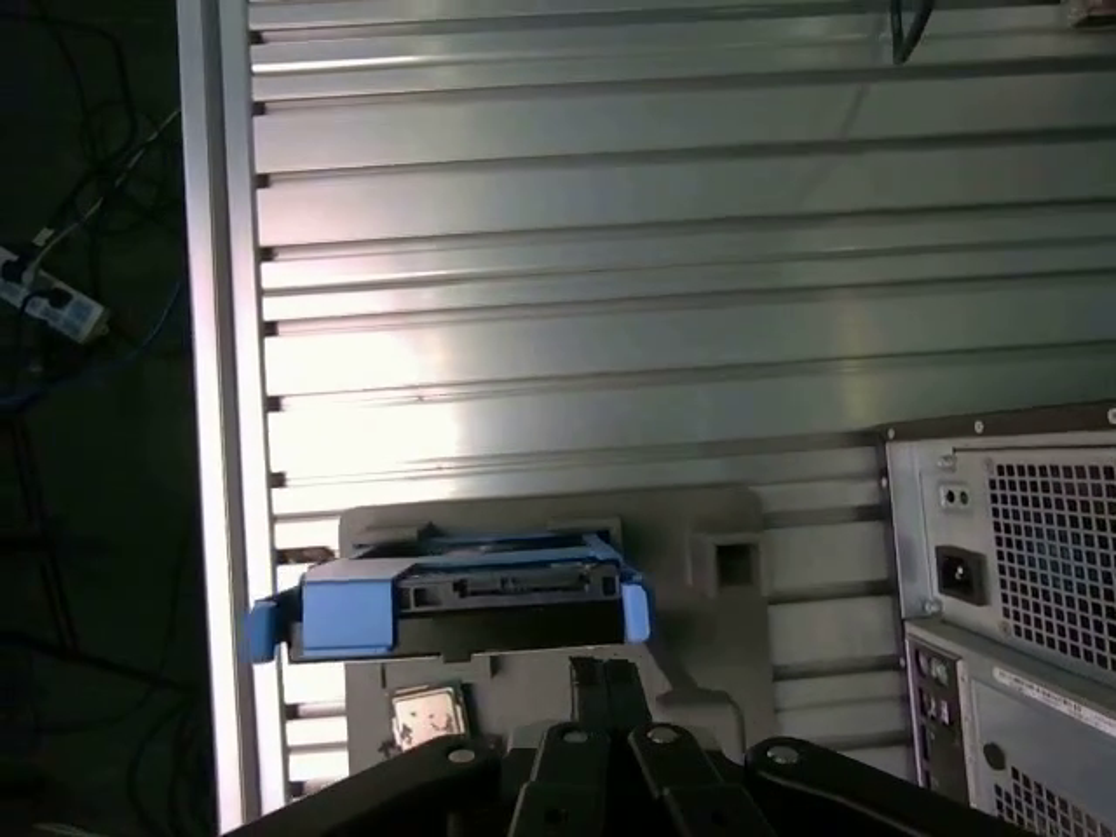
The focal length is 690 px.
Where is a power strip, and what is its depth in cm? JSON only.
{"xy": [44, 306], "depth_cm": 112.1}
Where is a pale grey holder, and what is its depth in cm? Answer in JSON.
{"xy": [698, 628], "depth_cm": 35.4}
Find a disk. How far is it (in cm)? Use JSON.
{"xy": [462, 590], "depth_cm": 20.5}
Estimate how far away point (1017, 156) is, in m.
0.375
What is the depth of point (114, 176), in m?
1.190
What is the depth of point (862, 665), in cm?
36.1
